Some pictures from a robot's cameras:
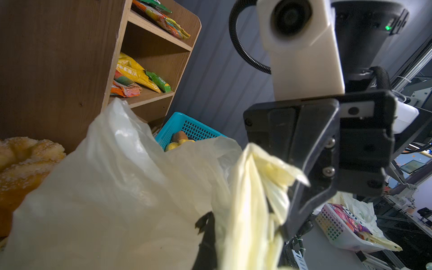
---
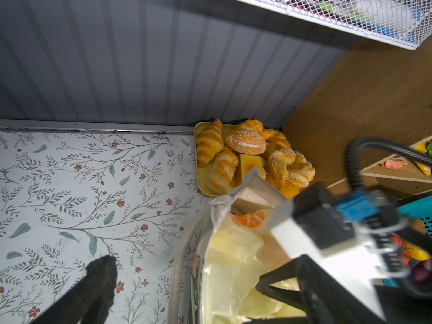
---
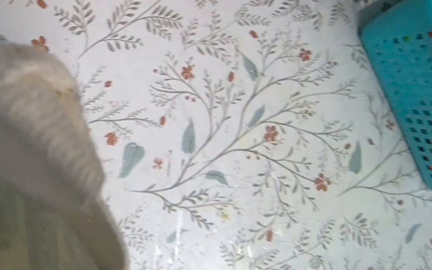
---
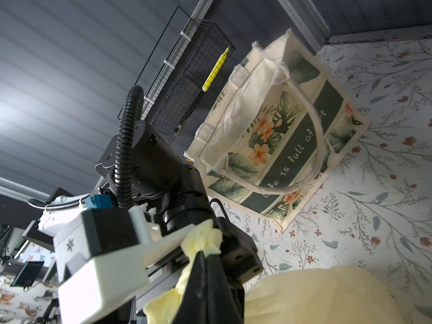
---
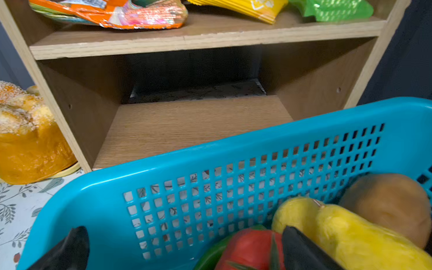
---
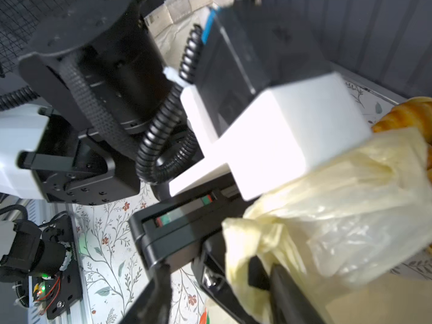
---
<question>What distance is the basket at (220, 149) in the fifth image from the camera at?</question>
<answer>approx. 15.8 cm</answer>
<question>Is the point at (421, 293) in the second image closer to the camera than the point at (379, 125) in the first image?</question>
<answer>no</answer>
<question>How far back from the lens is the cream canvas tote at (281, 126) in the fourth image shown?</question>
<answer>approx. 33.9 cm</answer>
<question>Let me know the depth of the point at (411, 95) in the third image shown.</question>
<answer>approx. 43.8 cm</answer>
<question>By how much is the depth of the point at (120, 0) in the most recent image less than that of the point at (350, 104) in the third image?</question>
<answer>34.0 cm</answer>
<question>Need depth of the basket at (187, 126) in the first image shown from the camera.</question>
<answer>approx. 61.8 cm</answer>
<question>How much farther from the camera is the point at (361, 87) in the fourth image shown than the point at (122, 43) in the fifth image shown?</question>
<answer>28.0 cm</answer>
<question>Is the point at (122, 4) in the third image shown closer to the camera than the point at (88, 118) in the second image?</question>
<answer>yes</answer>
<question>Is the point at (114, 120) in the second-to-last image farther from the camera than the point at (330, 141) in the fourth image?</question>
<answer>no</answer>
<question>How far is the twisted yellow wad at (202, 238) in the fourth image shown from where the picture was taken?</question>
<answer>approx. 10.2 cm</answer>
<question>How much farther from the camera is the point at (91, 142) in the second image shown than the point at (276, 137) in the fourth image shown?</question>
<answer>9.0 cm</answer>
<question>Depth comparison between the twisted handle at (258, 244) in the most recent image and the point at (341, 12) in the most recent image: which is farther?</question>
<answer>the point at (341, 12) in the most recent image</answer>
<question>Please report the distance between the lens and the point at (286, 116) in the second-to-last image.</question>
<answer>approx. 33.7 cm</answer>
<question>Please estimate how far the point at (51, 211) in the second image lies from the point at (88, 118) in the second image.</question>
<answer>approx. 23.6 cm</answer>
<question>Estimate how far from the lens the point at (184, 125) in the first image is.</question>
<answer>approx. 61.5 cm</answer>
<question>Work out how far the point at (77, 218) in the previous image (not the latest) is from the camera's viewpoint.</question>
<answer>approx. 12.5 cm</answer>
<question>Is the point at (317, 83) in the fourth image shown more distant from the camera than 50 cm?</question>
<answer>no</answer>
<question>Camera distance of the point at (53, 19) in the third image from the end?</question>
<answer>approx. 45.5 cm</answer>
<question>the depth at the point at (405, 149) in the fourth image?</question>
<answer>approx. 32.2 cm</answer>
